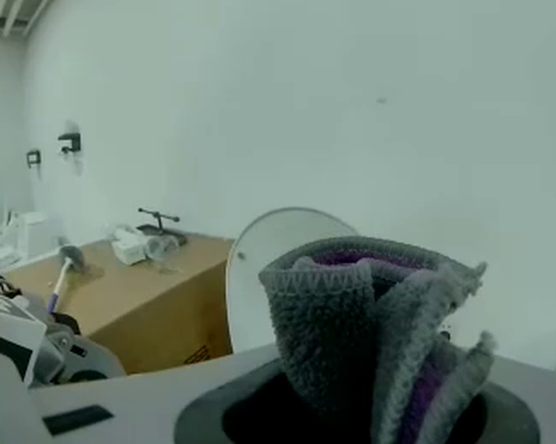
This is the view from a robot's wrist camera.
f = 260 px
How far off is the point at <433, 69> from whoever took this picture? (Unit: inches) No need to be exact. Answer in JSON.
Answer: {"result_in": 18}
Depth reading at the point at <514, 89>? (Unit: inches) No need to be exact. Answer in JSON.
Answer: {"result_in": 14}
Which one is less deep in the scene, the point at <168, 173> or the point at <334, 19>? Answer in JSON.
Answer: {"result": "point at <334, 19>"}
